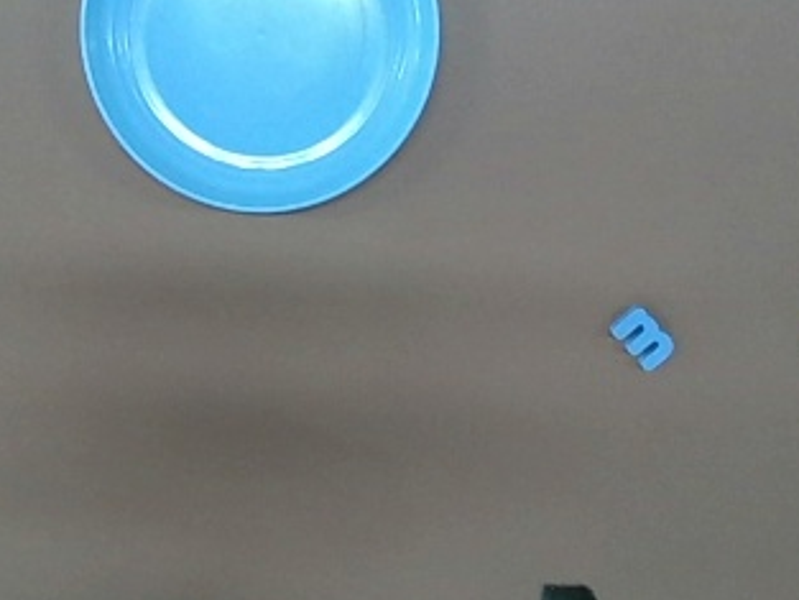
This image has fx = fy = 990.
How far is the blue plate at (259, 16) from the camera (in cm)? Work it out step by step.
Actual span: about 19.6 cm
Edges: (82, 29), (437, 29)
Span in the image = 437 - 82 = 355 px
Depth = focal length * actual span / span in the image = 990 * 19.6 / 355 = 54.7 cm
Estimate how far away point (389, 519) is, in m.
0.61
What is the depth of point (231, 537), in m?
0.62
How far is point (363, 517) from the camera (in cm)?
61.4
